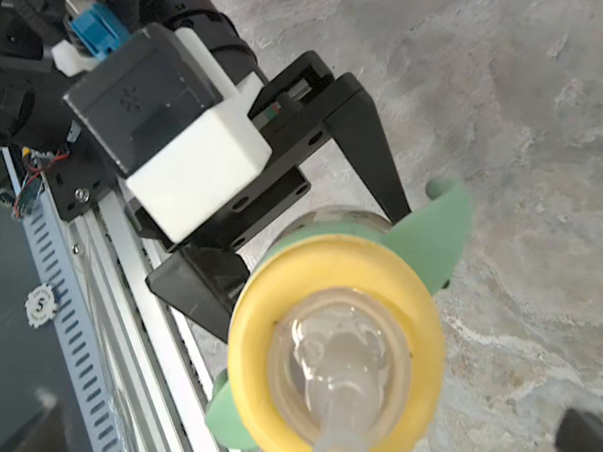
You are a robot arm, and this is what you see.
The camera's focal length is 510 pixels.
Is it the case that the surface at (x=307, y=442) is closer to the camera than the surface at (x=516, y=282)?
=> Yes.
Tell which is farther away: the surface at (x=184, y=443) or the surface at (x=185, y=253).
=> The surface at (x=184, y=443).
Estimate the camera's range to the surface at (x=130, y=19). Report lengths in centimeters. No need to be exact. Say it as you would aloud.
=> Fifteen centimetres.
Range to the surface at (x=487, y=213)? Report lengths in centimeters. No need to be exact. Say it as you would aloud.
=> Thirty-nine centimetres.
